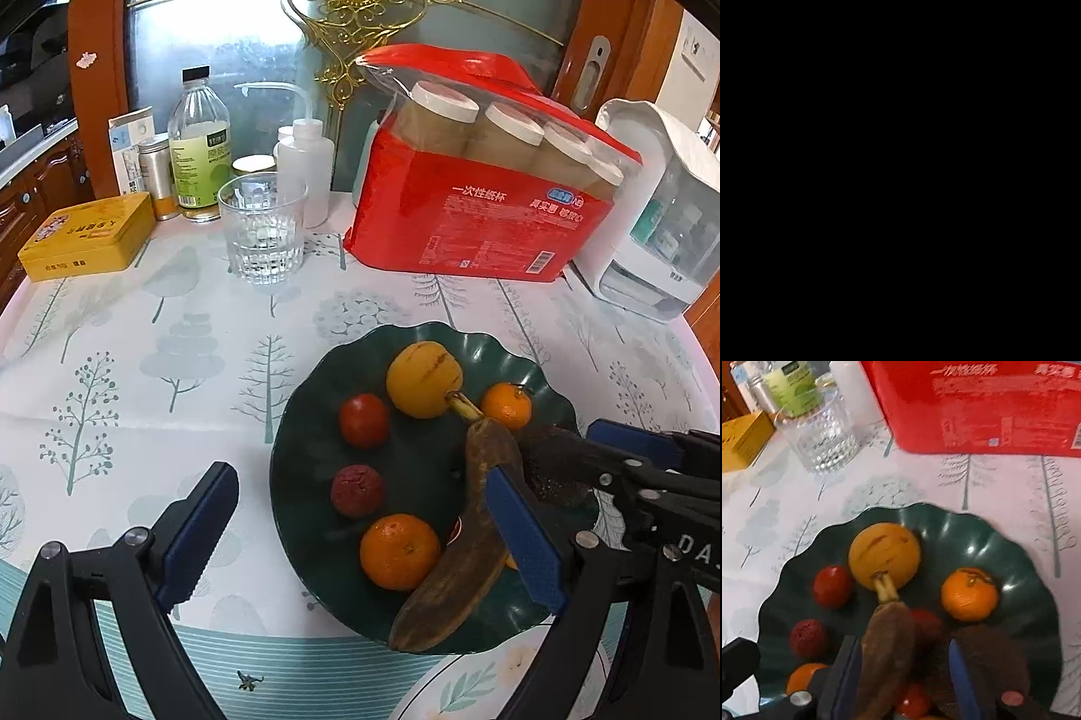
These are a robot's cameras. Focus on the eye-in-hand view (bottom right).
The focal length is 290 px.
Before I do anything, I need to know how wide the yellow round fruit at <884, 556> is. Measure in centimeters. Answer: 5.4
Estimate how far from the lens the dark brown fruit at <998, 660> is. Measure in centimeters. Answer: 14.5
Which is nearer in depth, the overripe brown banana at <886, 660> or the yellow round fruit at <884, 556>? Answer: overripe brown banana
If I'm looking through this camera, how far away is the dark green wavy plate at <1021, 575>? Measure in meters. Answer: 0.200
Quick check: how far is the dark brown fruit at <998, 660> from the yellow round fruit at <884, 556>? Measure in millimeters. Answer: 102
